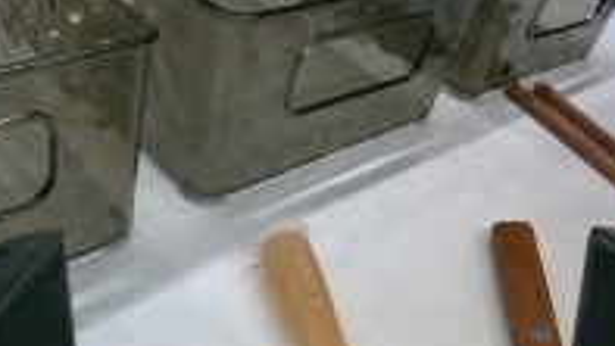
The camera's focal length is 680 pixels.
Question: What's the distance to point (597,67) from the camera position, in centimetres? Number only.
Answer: 45.6

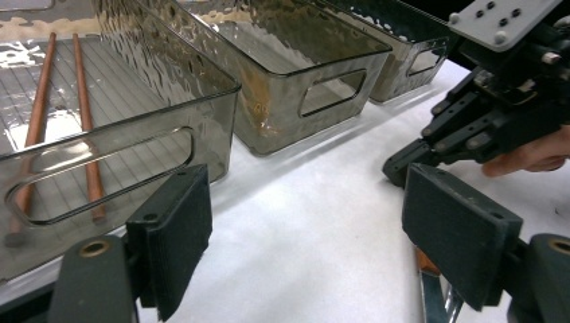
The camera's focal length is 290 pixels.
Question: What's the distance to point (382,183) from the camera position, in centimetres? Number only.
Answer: 25.2

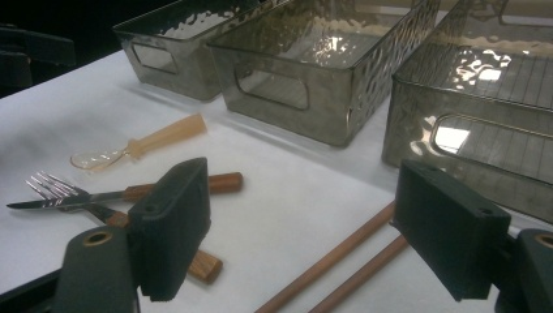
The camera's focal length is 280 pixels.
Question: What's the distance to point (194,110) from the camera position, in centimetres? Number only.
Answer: 33.4

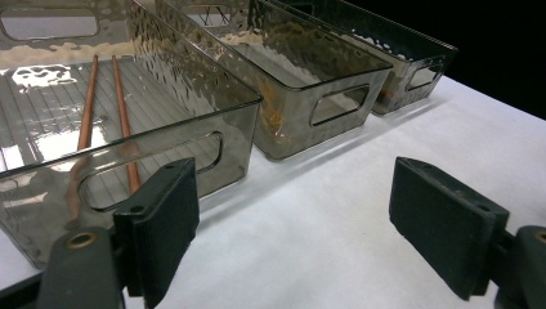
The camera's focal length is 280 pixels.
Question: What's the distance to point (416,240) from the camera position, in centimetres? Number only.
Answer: 8.7

